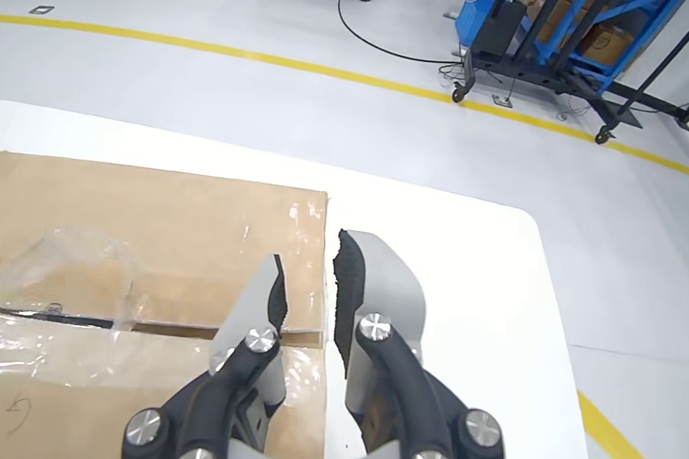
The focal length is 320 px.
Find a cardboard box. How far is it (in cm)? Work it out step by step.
Location: (604, 43)
Endpoints: (595, 60), (615, 26)
Apparent size = √((615 - 595)² + (60 - 26)²) = 39 px
True size ≈ 24.0 cm
Distance from the camera = focal length × true size / apparent size = 320 × 24.0 / 39 = 196.9 cm
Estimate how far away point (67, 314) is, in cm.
17.7
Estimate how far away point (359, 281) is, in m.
0.102
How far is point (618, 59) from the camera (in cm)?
207.9
